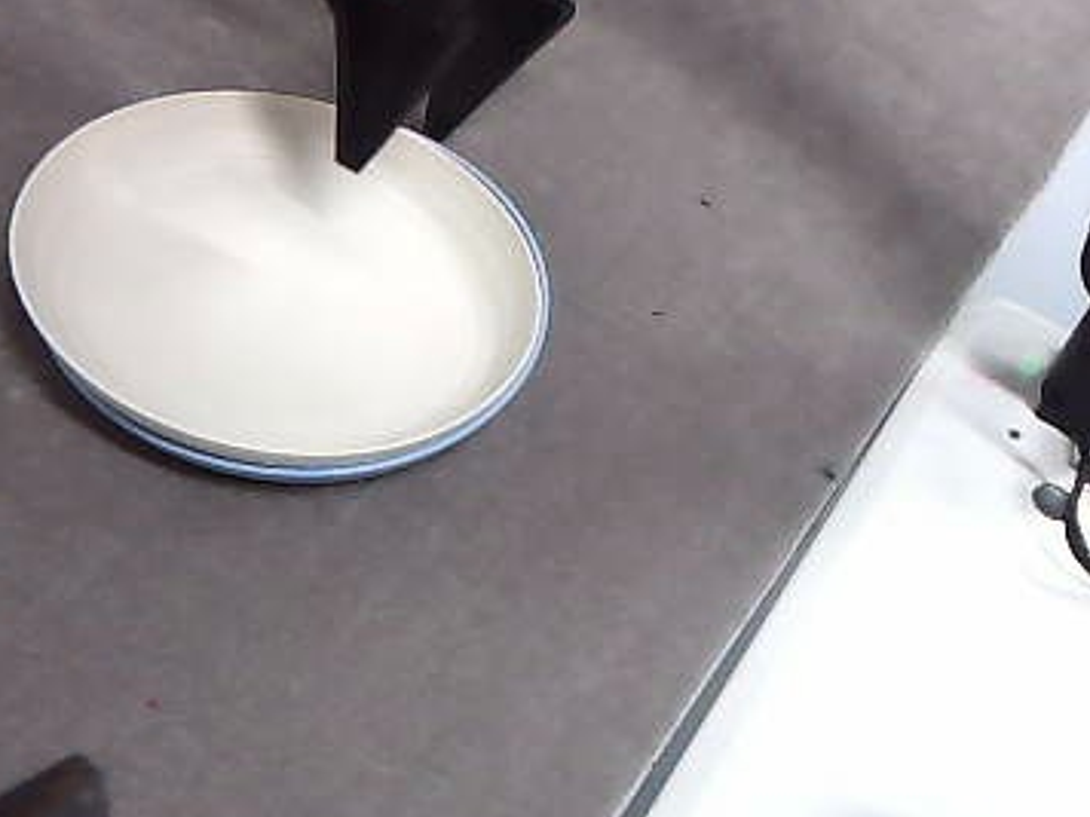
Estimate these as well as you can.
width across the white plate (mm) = 203
